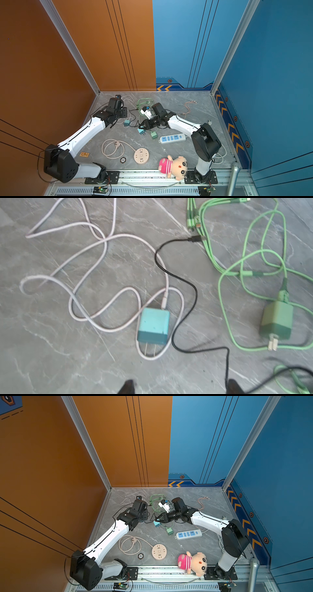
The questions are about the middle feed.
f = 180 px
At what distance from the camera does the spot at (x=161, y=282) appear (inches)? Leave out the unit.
11.9
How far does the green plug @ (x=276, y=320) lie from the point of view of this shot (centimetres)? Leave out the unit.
23.1
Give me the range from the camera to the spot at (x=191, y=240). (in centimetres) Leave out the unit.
31.3
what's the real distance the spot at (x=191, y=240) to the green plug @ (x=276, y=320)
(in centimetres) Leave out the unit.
17.9
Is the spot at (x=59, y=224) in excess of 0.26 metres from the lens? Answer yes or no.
Yes
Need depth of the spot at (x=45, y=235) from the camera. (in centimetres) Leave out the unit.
34.4
